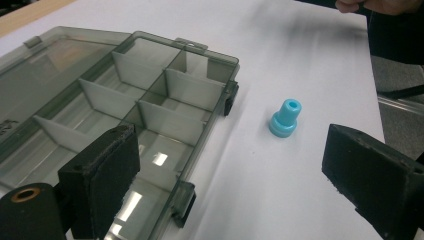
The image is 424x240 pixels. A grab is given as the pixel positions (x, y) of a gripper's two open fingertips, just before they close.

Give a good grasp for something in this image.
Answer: [[261, 114], [304, 136]]

